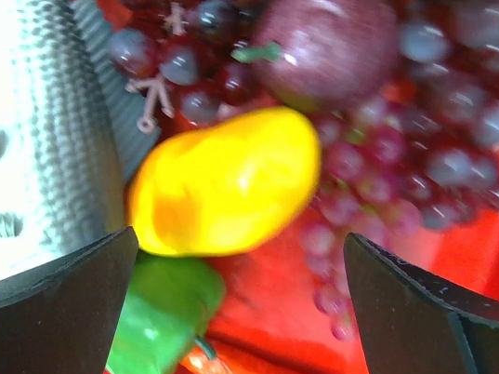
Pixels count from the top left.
(1) Should someone push the grey fish at (51, 142) leftward, as the camera sees it, to bring it within the gripper's reach?
(A) no (B) yes
Solution: A
(2) Which side of the green pepper at (175, 295), right or left, should a spoon go if it must sit between the green pepper at (175, 295) and the grey fish at (51, 142) in the picture?
(A) left (B) right
Solution: A
